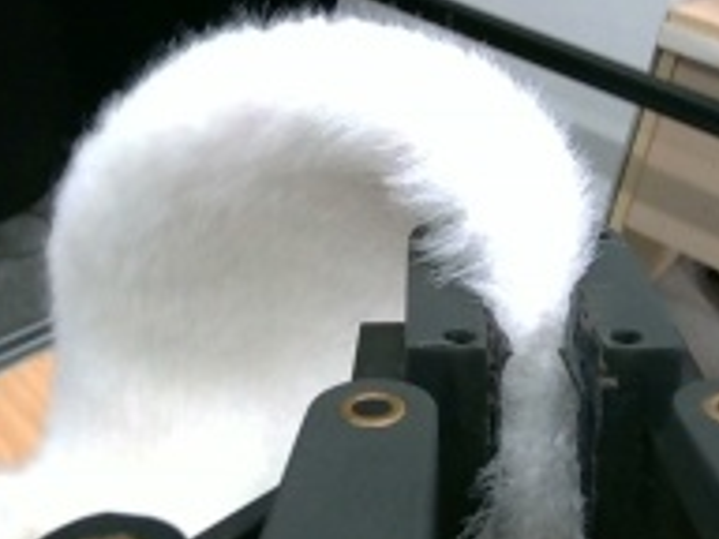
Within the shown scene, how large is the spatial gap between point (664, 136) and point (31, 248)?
130.7 cm

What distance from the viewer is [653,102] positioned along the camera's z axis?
3.395ft

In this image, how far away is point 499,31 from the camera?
115.7 cm

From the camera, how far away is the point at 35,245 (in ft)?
5.92

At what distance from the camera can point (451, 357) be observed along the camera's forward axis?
0.267 ft

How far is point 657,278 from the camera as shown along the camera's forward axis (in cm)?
193.4

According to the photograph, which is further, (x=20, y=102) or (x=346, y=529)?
(x=20, y=102)

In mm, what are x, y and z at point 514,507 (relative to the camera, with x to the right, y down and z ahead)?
(16, 24, 84)

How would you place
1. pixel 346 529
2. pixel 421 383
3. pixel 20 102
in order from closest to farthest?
pixel 346 529
pixel 421 383
pixel 20 102

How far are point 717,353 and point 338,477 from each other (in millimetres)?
1834

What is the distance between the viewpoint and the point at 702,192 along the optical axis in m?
1.37

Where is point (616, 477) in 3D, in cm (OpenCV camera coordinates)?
(2.5, 2.0, 7.9)

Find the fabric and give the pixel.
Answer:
[305,245]

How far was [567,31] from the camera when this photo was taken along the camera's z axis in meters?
1.38

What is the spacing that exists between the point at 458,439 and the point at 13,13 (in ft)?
5.07

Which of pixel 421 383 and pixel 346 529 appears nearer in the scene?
pixel 346 529

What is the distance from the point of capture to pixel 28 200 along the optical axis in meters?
1.66

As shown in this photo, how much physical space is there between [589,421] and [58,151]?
1.71 meters
